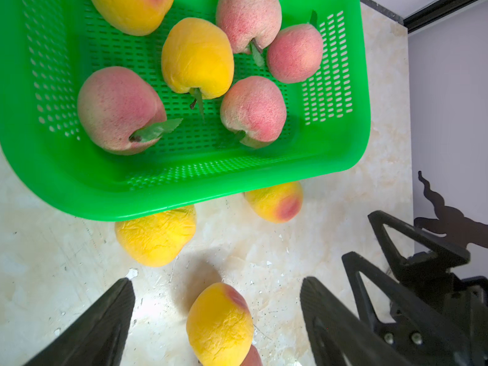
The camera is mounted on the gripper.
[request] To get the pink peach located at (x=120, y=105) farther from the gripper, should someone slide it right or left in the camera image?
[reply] left
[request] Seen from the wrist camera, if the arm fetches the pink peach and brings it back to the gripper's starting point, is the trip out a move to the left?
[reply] yes
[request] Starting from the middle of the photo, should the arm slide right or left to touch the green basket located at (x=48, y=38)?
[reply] left
